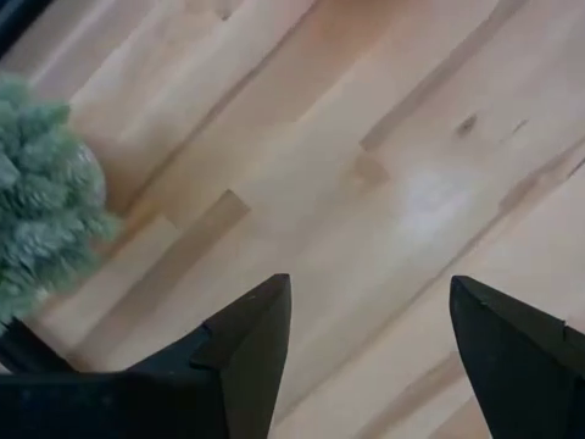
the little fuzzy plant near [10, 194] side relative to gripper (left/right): left
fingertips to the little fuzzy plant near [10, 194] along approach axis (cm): 9.9
